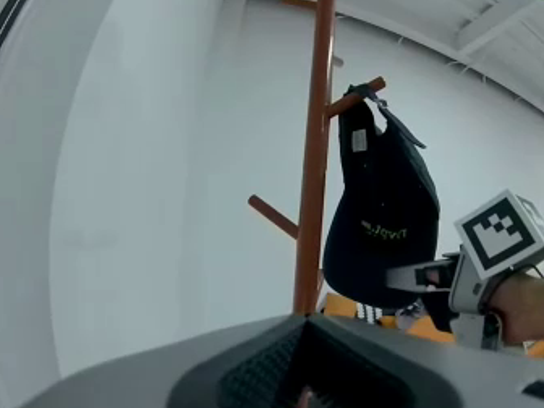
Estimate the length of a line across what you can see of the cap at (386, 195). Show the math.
Physical span ≈ 12.2 cm
Opposite edges: (342, 194), (438, 197)
Span in pixels = √((438 - 342)² + (197 - 194)²) = 96 px
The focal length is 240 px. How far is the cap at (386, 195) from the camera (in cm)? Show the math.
Depth = focal length · physical span / span in pixels = 240 · 12.2 / 96 = 30.5 cm
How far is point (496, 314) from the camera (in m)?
0.187
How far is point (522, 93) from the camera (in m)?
1.889
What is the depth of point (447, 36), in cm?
159.5
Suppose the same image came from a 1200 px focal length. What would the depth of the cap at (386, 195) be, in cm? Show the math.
Depth = focal length · physical span / span in pixels = 1200 · 12.2 / 96 = 152.5 cm
